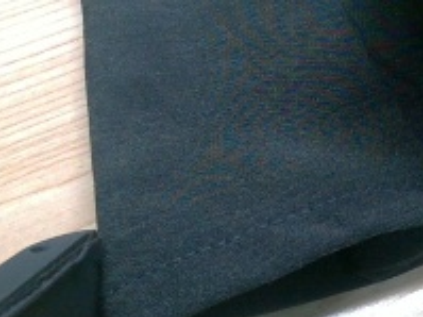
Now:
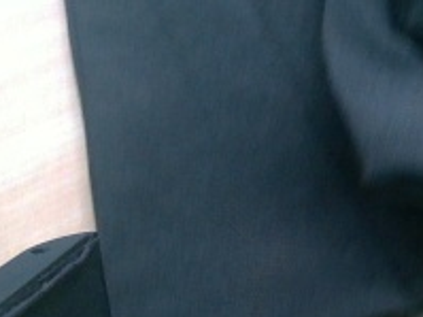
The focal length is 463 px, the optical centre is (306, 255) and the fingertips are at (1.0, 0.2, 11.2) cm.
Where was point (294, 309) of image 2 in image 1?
[331, 207]
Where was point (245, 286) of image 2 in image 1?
[269, 181]
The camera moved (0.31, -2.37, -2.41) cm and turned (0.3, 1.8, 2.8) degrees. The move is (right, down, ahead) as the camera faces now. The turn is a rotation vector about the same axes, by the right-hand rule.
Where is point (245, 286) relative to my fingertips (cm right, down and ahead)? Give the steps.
Match in image 1: (269, 181)
Lens distortion: small
Corrected for the turn = (269, 181) rotated by (-0.3, -1.8, -2.8) degrees = (251, 186)
Shift in y = 186 − 286 = -100 px
Pixels from centre = 186 − 255 = -69 px
Depth = (focal length × move down − pixels from centre × move ahead) / shift = (463 × (-2.37) − (-69) × (-2.41)) / (-100) = (-1097.31 − 166.29) / (-100) = -1263.6 / (-100) = 12.6 cm
Right of the camera = (x − centre x) × depth / focal length = (245 − 306) × 12.6 / 463 = -1.7 cm
Down from the camera = (y − centre y) × depth / focal length = (286 − 255) × 12.6 / 463 = 0.8 cm
Offset = (right, down, depth) − fingertips = (-1.7, 0.8, 12.6) − (1.0, 0.2, 11.2) = (-2.7, 0.6, 1.4) cm
Between the fingers? maybe
